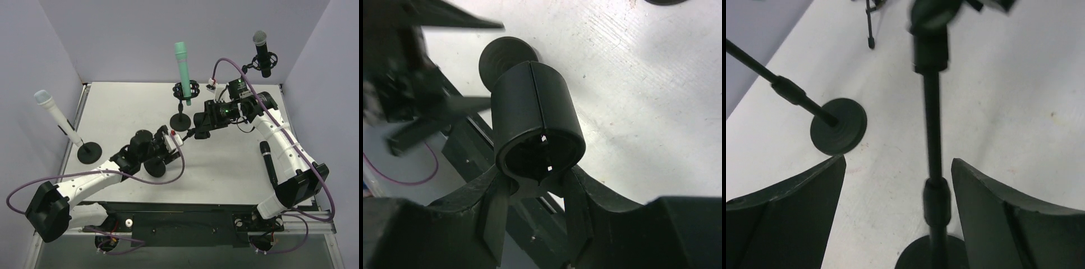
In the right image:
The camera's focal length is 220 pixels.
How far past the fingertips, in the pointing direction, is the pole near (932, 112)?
About 0.7 in.

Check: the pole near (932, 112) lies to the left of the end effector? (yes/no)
No.

